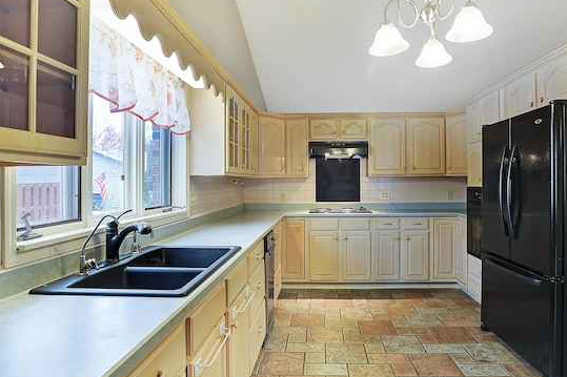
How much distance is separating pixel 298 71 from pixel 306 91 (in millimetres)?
344

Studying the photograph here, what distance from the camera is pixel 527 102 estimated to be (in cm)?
242

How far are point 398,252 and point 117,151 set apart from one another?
10.5 ft

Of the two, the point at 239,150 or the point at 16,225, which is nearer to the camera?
the point at 16,225

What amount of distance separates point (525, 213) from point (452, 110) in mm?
2335

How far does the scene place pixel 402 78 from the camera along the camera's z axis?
368cm

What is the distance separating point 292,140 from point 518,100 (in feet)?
8.20

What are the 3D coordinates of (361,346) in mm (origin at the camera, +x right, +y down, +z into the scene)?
(621, 1246, 2638)

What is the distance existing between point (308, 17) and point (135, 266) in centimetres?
252

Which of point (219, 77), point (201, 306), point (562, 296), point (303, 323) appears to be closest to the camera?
point (201, 306)

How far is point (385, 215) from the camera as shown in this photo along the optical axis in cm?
395

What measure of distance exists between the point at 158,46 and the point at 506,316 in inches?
116

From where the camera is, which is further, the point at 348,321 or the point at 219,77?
the point at 348,321

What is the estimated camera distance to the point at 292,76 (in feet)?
12.4

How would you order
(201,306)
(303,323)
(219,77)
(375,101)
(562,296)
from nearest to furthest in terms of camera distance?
(201,306) < (562,296) < (219,77) < (303,323) < (375,101)

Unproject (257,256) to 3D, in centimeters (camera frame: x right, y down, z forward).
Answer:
(-18, 48, 236)

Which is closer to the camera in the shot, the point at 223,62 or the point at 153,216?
the point at 153,216

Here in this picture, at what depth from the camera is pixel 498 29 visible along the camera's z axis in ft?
9.54

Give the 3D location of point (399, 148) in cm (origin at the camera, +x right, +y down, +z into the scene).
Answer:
(150, -52, 420)

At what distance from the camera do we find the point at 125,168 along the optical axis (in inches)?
85.1

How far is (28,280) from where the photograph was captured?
1266 mm

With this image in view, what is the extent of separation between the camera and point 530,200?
2114mm

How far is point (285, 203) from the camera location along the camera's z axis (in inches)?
179
